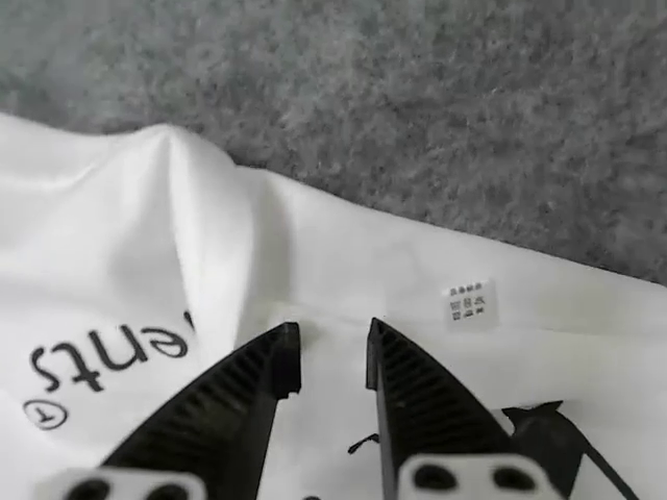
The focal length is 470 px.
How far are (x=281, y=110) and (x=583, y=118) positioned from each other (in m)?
0.080

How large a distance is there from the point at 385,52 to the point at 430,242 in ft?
0.167

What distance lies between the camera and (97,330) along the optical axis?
0.123m

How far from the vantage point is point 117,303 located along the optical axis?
0.396 feet

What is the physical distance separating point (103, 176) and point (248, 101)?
41mm

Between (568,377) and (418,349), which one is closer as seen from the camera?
(418,349)

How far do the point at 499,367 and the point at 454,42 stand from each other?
88 mm

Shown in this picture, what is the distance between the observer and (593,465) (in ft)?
0.480

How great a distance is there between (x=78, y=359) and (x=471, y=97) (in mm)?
125

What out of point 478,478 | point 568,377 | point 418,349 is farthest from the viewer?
point 568,377

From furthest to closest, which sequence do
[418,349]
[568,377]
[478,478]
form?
[568,377] > [418,349] > [478,478]

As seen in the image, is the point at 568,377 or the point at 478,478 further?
the point at 568,377

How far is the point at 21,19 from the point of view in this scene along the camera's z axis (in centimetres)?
11.9

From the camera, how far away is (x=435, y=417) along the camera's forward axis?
0.090m

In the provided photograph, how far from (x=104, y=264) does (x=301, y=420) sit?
6.8 cm

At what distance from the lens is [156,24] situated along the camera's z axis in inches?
4.72

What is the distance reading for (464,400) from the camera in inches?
3.68

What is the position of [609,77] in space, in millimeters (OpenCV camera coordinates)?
(75, -44, 125)

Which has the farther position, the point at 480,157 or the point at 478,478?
the point at 480,157

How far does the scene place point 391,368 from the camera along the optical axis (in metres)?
0.107

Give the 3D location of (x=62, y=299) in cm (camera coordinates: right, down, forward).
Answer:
(-6.6, 1.4, 12.1)

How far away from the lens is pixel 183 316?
124 mm

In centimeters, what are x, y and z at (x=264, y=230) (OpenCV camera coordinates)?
(-1.5, -0.4, 12.2)
